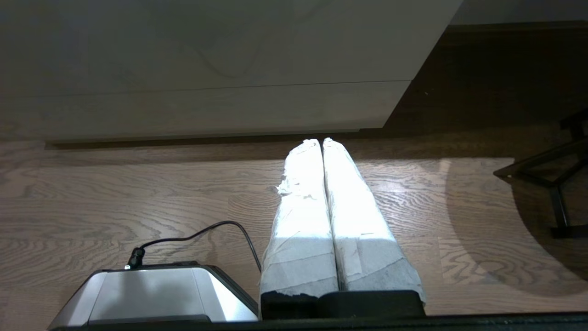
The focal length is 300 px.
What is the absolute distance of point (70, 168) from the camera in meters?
0.941

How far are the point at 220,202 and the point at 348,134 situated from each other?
1.461 ft

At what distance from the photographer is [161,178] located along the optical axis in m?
0.920

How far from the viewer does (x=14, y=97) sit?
615mm

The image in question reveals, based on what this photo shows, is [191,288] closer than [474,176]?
Yes

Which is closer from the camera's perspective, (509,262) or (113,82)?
(113,82)

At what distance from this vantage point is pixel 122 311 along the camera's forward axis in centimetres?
58.6

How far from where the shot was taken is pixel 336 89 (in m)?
0.617

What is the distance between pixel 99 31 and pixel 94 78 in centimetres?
15.4

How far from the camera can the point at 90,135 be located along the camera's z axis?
834 mm

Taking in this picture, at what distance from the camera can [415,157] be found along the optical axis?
35.65 inches

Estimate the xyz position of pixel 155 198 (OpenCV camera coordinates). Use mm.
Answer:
(-428, 94, 905)

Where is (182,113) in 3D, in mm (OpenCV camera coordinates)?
(-272, -130, 709)

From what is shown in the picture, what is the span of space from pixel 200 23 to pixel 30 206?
909mm

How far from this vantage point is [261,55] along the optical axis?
502 mm

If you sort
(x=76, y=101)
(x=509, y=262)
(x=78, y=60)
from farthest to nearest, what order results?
(x=509, y=262)
(x=76, y=101)
(x=78, y=60)

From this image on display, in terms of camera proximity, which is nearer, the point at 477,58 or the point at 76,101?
the point at 76,101

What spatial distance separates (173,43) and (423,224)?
77.6 centimetres

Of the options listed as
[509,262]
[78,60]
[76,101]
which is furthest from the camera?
[509,262]

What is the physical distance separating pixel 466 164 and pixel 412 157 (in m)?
0.166

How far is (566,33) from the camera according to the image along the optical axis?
98.6 centimetres

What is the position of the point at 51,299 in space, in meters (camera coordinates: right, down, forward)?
(-0.699, 0.377, 0.840)

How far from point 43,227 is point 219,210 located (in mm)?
544
